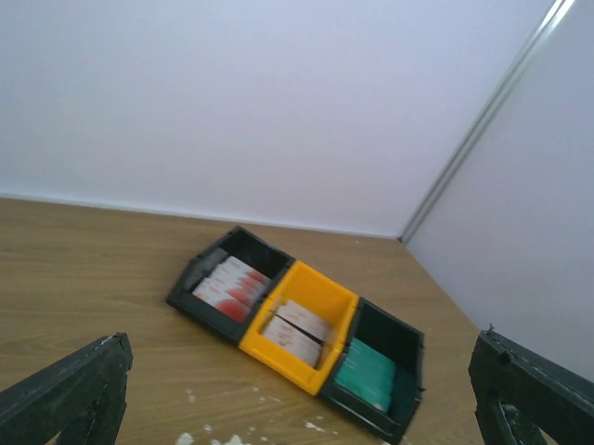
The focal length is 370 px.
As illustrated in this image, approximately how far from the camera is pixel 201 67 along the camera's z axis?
59.1 centimetres

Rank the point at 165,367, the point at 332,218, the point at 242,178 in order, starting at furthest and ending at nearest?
the point at 332,218
the point at 242,178
the point at 165,367

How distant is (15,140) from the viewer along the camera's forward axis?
554mm

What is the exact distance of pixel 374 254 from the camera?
35.89 inches

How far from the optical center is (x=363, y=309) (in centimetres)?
59.6

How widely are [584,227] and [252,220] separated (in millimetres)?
676

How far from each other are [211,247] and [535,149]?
0.74 metres

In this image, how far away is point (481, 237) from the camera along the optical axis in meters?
0.89

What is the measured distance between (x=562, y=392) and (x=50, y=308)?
53.4cm

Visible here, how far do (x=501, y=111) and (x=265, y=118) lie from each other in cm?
59.1

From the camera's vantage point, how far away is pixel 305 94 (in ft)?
2.26

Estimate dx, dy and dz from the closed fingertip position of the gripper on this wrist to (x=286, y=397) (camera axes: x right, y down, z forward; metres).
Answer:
(-0.013, 0.195, 0.390)

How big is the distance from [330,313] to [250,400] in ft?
0.68

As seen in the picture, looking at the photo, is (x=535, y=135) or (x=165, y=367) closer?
(x=165, y=367)

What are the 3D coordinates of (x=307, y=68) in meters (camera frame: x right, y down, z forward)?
(0.022, -0.288, 0.660)

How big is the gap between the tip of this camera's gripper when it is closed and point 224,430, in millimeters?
389

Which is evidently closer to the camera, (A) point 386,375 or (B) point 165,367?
(B) point 165,367

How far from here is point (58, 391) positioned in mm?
71

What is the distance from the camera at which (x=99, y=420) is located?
0.277ft

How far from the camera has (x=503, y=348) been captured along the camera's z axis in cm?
8.1

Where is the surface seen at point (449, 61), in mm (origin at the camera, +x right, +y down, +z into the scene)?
(329, -353, 772)

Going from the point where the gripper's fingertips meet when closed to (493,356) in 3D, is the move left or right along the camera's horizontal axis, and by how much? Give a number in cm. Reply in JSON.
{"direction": "right", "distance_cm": 4.6}

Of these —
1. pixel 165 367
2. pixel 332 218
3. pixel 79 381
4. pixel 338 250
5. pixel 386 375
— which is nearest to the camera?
pixel 79 381

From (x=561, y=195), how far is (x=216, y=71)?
2.388 ft

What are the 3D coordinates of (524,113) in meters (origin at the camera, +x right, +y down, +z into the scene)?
(0.527, -0.260, 0.828)

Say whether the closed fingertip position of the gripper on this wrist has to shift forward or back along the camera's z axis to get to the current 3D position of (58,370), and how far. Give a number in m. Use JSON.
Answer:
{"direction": "back", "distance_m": 0.022}

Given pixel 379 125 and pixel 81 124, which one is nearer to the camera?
pixel 81 124
